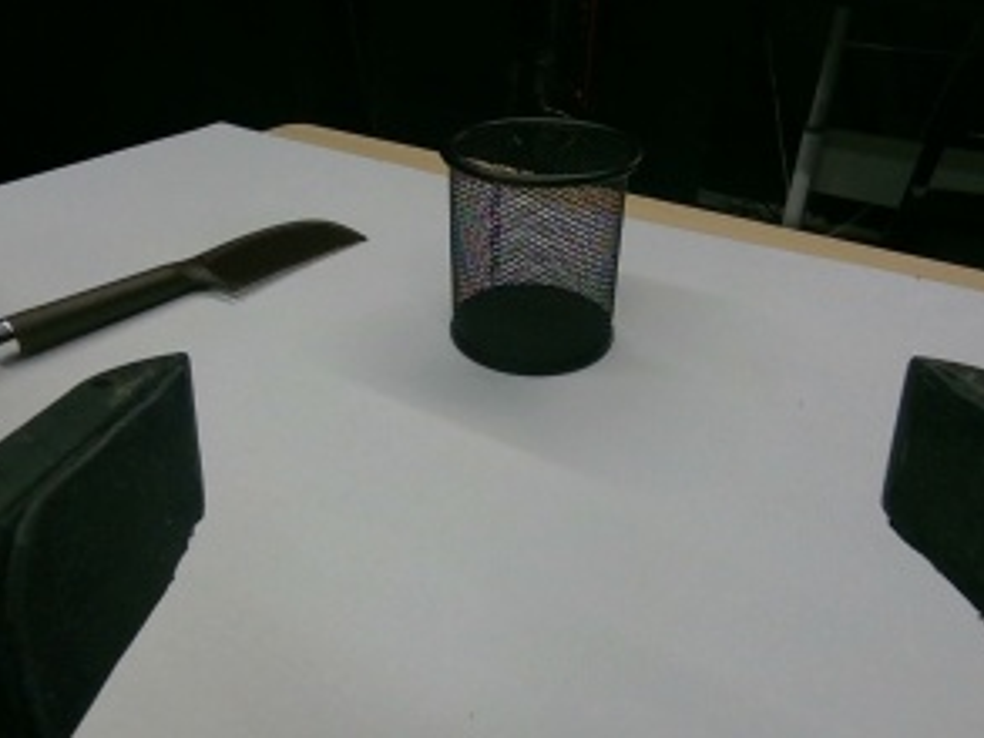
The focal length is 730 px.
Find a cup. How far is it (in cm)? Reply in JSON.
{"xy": [515, 246], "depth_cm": 31.2}
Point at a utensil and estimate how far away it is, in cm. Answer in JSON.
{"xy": [280, 246], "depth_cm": 45.6}
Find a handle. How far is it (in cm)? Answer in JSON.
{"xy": [38, 327], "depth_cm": 35.0}
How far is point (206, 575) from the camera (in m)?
0.246
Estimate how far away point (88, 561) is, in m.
0.066
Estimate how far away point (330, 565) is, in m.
0.250
